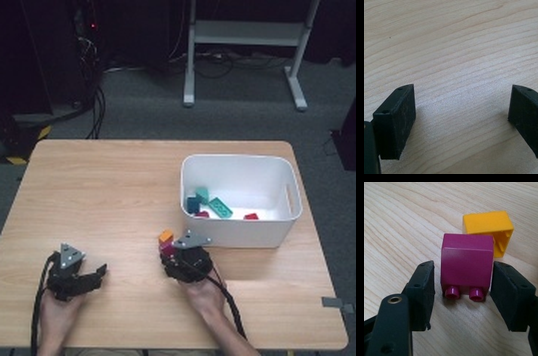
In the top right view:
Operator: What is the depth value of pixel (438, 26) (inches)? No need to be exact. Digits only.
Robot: 6
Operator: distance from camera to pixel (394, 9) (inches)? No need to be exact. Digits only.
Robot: 6
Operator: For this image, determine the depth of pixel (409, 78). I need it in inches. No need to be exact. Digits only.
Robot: 5
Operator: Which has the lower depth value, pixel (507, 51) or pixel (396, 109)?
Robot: pixel (396, 109)
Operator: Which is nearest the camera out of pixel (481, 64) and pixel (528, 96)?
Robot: pixel (528, 96)
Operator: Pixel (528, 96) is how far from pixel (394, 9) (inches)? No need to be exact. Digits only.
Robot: 6
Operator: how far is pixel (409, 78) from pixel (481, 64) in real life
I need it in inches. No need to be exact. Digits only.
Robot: 2
